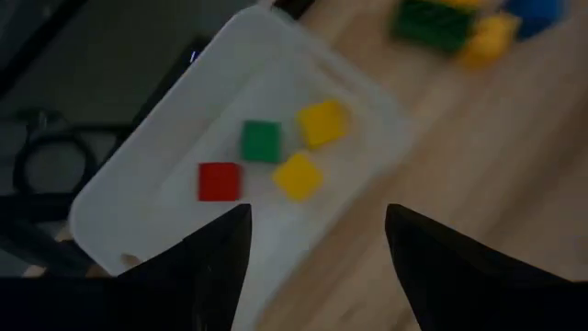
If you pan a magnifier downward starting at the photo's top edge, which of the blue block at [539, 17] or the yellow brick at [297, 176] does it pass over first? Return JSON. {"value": "the blue block"}
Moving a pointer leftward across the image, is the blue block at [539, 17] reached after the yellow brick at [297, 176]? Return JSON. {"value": "no"}
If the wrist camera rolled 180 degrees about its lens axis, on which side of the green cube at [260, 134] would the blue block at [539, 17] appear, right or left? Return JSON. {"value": "left"}
